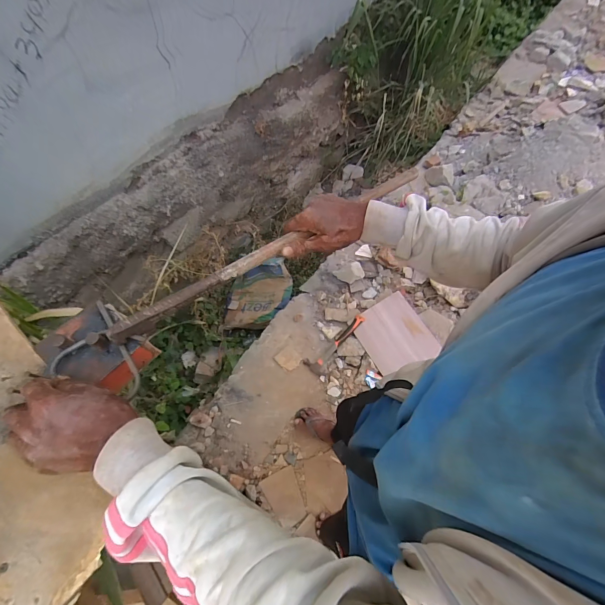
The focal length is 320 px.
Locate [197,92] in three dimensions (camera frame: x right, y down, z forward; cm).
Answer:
(-42.6, -85.8, 130.3)

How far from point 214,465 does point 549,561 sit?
128.8 centimetres

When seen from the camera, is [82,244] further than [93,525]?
Yes

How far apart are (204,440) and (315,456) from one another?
0.45 m

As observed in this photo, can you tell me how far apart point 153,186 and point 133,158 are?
0.444ft

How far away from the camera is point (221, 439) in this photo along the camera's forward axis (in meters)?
1.28

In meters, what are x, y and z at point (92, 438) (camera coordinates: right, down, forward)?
(-0.202, 0.131, 0.308)

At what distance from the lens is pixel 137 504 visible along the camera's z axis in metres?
0.27

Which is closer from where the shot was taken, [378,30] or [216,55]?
[216,55]

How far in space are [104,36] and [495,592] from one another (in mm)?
1343

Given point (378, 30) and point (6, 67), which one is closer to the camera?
point (6, 67)

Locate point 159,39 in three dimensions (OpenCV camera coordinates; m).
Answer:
(-0.472, -0.868, 1.056)

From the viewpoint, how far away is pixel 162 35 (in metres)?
1.05

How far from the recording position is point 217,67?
1302 mm

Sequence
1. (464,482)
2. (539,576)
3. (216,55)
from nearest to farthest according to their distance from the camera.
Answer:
(539,576)
(464,482)
(216,55)

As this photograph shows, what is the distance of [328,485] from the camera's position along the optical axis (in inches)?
48.71

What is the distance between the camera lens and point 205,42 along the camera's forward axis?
1179 millimetres

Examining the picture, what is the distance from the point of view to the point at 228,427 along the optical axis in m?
1.30

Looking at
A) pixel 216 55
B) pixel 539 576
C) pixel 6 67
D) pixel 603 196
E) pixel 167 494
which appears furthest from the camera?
pixel 216 55

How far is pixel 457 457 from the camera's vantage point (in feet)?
0.65

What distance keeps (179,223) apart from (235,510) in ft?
4.80

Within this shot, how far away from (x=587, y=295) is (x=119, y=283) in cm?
166.4

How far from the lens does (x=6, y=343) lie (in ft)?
1.32
